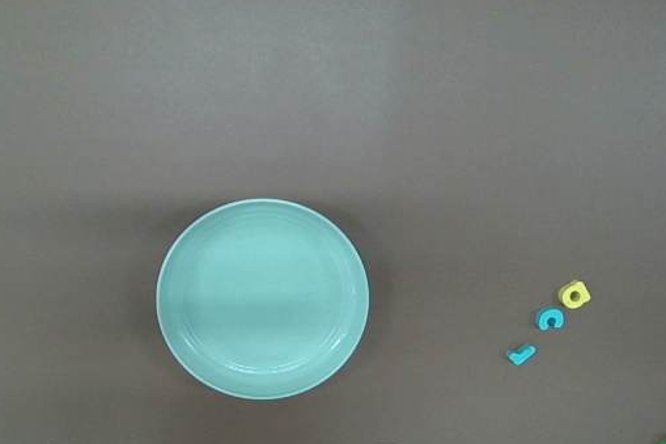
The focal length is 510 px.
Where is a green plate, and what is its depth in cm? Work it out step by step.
Position in the image: (263, 292)
Edges: (157, 299), (368, 299)
Size in the image = 368 - 157 = 211 px
Actual size ≈ 19.6 cm
Depth = focal length × actual size / size in the image = 510 × 19.6 / 211 = 47.4 cm
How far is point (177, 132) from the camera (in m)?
0.455
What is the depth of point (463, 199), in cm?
47.4
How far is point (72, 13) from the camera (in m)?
0.427
